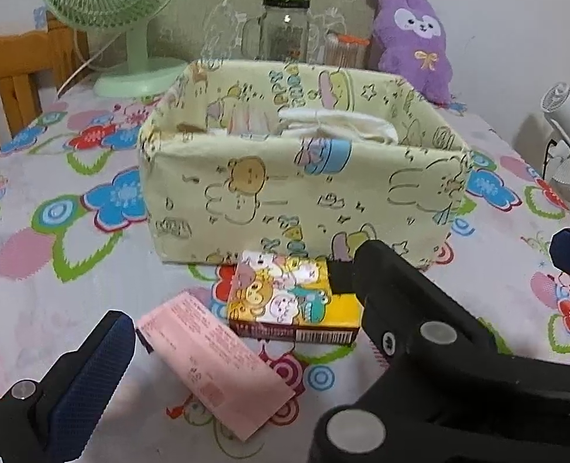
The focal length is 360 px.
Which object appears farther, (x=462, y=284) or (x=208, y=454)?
(x=462, y=284)

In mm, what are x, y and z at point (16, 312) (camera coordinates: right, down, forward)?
(-179, 57, 188)

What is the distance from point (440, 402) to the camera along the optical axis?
49mm

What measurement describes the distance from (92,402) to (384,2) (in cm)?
66.9

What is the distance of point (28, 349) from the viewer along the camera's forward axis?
170 millimetres

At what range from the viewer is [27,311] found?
0.190m

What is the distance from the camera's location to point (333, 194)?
198mm

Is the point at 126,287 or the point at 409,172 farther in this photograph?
the point at 126,287

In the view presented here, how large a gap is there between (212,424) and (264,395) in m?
0.030

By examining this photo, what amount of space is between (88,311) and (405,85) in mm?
299

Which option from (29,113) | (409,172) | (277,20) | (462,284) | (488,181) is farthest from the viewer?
(29,113)

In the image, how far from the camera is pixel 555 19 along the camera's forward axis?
0.550m

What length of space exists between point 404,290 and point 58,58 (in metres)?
0.713

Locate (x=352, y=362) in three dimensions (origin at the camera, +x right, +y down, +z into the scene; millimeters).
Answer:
(38, 74, 192)

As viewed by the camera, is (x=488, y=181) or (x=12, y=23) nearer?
(x=488, y=181)

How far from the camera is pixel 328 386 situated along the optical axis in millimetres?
180

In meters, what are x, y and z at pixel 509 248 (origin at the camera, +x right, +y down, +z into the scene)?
(0.197, 0.017, 0.273)

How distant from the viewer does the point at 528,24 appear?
567 mm

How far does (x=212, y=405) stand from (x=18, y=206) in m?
0.258

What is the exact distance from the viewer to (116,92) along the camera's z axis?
0.464 m

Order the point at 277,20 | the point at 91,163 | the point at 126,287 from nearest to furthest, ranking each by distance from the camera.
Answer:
1. the point at 126,287
2. the point at 91,163
3. the point at 277,20

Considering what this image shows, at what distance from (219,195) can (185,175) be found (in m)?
0.022

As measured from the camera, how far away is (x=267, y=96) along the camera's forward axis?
0.299m
